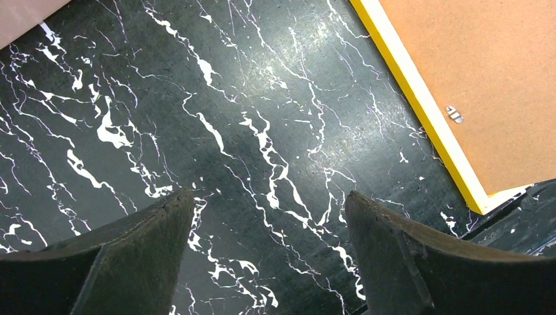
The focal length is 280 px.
The scene depth at the brown backing board at [479, 42] is 27.2 cm.
For the fingertips to be even with the small silver metal clip, the arm must advance 15.2 cm.
Relative to the gripper, the small silver metal clip is on the right.
Aligning the TCP with the brown backing board at [479, 42] requires a shift to the right.
